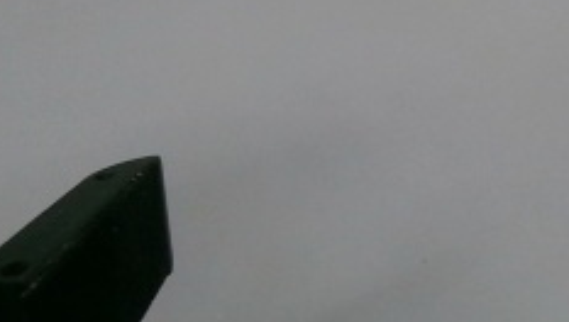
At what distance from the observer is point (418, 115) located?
20.5cm

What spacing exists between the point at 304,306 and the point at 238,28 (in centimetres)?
13.5

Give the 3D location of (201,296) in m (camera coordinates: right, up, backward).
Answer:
(-0.023, -0.039, -0.156)

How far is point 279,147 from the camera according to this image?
193 millimetres

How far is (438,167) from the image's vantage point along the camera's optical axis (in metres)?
0.19

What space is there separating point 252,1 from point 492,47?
115mm

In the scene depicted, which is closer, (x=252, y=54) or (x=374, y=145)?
(x=374, y=145)

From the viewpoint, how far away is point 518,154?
0.19m

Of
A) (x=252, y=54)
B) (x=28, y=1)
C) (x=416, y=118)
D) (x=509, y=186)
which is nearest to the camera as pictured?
(x=509, y=186)

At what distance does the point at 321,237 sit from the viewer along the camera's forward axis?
0.555 ft

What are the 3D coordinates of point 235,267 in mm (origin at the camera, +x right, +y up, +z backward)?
(-14, -32, -162)

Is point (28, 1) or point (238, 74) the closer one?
point (238, 74)

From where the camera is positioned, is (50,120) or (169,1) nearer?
(50,120)

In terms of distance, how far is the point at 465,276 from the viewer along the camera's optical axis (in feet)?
0.52

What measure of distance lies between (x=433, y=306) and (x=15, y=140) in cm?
15.1

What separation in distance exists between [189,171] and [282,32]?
0.09 metres

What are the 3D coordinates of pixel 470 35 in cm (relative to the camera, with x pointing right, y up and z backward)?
(8.8, 5.9, -24.1)

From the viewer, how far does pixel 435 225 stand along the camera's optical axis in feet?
0.56

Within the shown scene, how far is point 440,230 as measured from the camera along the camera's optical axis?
0.17m

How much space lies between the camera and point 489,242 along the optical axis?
16.8cm

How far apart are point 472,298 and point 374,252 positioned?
0.107ft

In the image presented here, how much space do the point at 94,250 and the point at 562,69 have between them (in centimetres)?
22.0

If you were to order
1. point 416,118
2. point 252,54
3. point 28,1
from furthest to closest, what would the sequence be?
point 28,1
point 252,54
point 416,118
